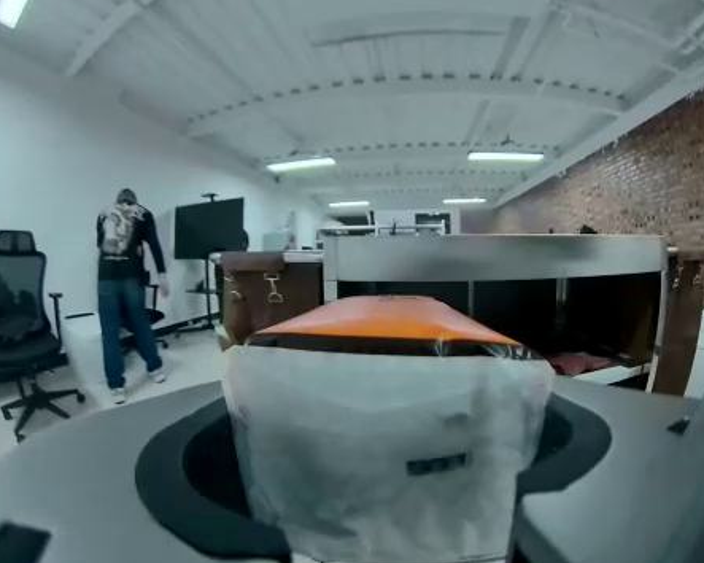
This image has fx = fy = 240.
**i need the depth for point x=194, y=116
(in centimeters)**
264.4cm

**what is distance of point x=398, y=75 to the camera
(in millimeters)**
1963mm

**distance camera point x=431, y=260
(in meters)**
0.405m

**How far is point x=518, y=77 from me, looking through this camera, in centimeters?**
162.2cm

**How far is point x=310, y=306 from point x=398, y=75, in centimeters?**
271.7cm

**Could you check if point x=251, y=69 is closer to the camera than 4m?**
yep

